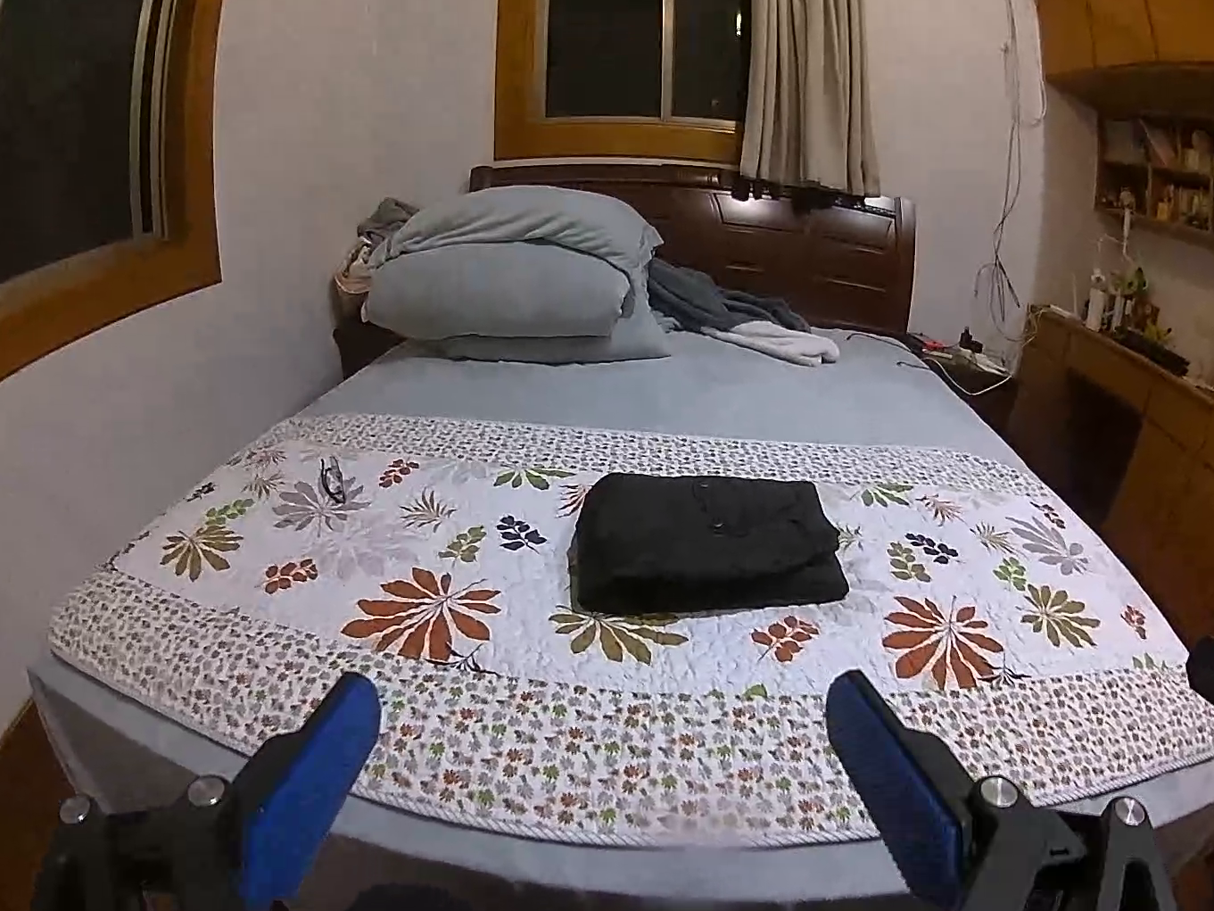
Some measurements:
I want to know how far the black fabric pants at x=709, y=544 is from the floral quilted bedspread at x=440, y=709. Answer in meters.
Roughly 0.355 m.
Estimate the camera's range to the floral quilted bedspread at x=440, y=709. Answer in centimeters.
It's about 47.0 cm away.
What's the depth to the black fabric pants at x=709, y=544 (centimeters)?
I'd say 63.6 cm.
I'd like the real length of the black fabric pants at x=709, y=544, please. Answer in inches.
My estimate is 13.2 in.
